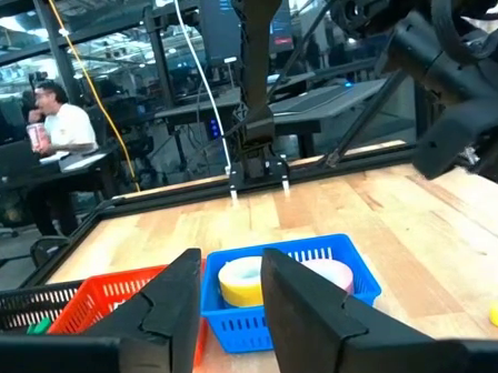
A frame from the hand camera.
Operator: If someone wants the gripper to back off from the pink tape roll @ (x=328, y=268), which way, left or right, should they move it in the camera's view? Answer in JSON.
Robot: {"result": "left"}
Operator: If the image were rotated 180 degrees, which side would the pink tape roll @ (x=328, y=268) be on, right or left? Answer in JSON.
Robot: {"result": "left"}
